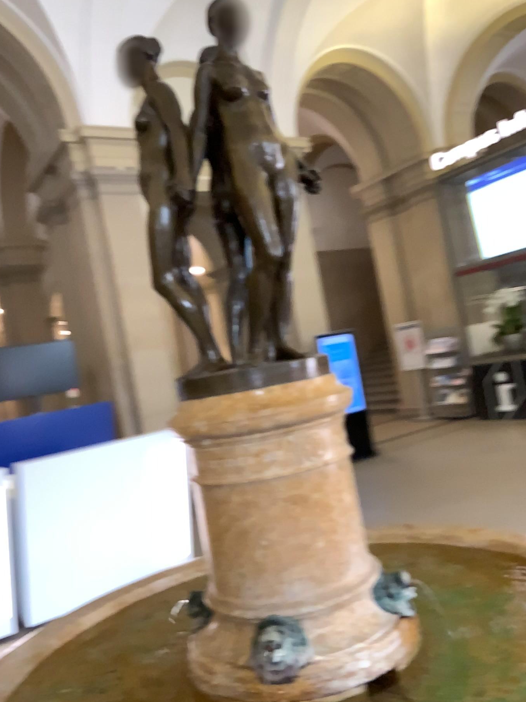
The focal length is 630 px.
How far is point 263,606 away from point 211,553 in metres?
0.19

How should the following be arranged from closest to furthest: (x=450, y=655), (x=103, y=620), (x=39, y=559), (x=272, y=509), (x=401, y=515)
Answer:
(x=272, y=509)
(x=450, y=655)
(x=103, y=620)
(x=401, y=515)
(x=39, y=559)

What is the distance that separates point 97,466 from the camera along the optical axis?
15.7 ft

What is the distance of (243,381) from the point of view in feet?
5.29

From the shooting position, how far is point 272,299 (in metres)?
1.65

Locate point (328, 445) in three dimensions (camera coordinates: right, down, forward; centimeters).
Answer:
(17, 24, 161)

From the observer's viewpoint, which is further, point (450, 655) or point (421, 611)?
point (421, 611)

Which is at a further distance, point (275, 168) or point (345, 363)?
point (345, 363)

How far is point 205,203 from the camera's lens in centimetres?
183

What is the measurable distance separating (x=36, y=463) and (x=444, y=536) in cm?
312

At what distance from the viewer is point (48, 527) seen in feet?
14.8

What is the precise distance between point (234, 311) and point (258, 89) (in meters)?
0.62

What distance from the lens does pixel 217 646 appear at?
1.62m

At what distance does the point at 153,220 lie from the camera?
5.61ft

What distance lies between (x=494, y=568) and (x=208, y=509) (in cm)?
117

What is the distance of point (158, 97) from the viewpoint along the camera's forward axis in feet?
5.63

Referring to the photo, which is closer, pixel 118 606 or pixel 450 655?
pixel 450 655

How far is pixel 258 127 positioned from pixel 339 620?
1.27m

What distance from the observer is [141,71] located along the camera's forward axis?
177cm

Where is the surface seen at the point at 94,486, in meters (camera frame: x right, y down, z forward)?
(-1.29, 1.04, 4.80)

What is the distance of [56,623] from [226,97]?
70.1 inches

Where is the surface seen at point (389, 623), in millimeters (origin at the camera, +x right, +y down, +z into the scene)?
(325, 700, 1612)

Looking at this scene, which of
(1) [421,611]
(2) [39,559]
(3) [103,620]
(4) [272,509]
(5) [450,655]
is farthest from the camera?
(2) [39,559]
